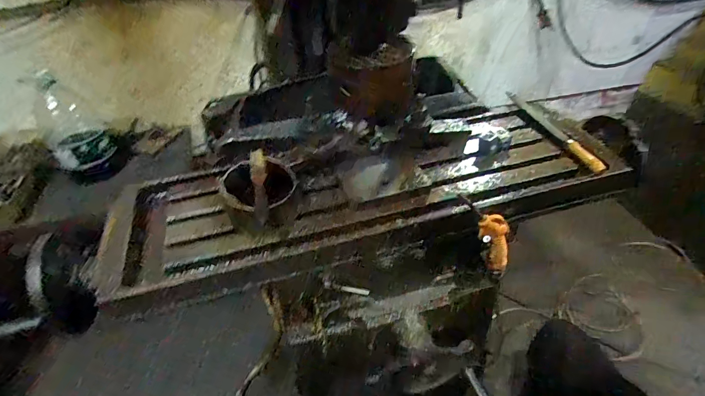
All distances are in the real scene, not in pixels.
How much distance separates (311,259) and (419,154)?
0.259 meters

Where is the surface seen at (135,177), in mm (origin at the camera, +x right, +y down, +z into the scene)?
(-823, -77, 1466)

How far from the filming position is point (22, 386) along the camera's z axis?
1206 millimetres

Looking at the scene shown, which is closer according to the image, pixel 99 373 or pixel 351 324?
pixel 351 324

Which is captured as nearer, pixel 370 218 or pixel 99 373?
pixel 370 218

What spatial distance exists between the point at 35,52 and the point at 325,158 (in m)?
1.463

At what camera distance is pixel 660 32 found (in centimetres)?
195.3

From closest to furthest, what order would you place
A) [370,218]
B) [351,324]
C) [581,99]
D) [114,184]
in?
1. [370,218]
2. [351,324]
3. [114,184]
4. [581,99]

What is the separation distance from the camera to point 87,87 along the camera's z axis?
1.534 meters

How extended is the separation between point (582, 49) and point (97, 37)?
2.170 m

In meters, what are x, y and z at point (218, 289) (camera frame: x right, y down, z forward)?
(-0.184, 0.125, 0.532)

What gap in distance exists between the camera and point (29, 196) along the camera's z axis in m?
1.319

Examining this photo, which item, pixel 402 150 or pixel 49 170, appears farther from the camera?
pixel 49 170

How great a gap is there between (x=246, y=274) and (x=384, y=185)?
253mm

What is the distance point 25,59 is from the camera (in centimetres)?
142.1

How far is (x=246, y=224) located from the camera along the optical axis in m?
0.547

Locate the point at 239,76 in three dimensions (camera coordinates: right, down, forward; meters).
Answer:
(-0.510, -0.550, 1.746)

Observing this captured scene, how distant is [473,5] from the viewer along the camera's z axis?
160.7 cm

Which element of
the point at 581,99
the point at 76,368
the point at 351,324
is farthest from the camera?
the point at 581,99

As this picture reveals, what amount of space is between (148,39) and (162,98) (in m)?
0.243

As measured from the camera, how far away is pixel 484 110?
2.557 ft

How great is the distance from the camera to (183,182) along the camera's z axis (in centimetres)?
66.6

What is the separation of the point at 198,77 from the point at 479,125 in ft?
4.479
